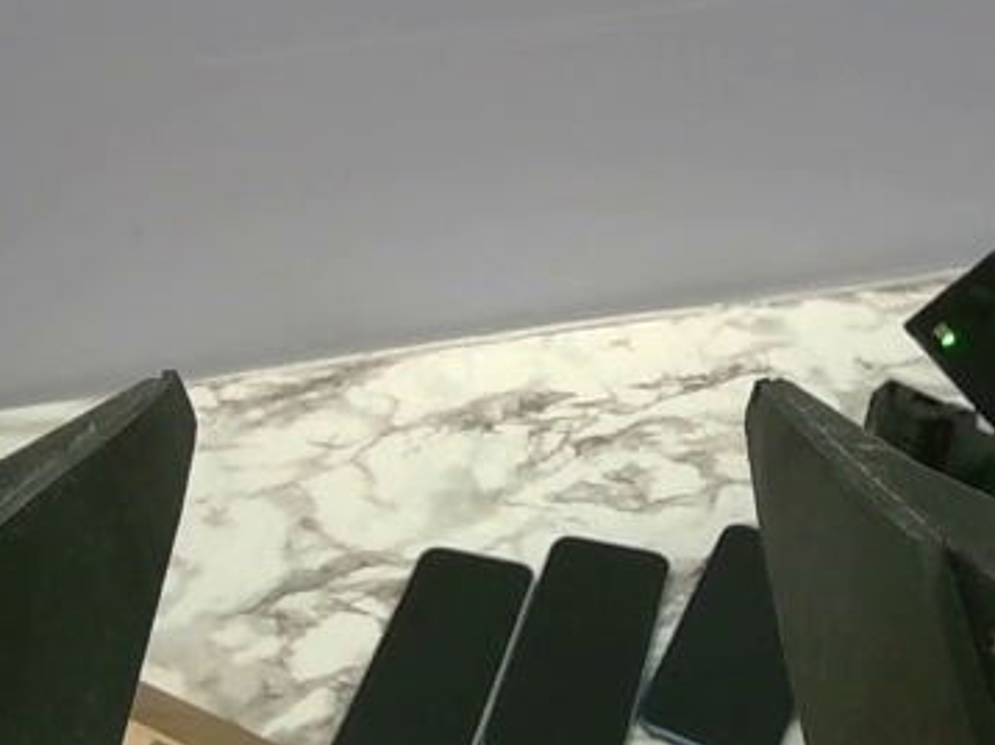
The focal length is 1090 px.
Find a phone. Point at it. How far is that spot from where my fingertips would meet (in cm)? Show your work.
Where the fingertips would meet: at (466, 409), depth ≈ 14.9 cm
Phone: at (571, 688), depth ≈ 56.1 cm
Forward = object depth − fingertip depth = 56.1 − 14.9 = 41.2 cm
Right of the fingertips ≈ 3.6 cm
Down from the fingertips ≈ 19.6 cm
Total distance = √(forward² + right² + down²) = √(41.2² + 3.6² + 19.6²) = 45.8 cm
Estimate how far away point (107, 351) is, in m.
0.781
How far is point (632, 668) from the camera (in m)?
0.569
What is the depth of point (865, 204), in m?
0.828
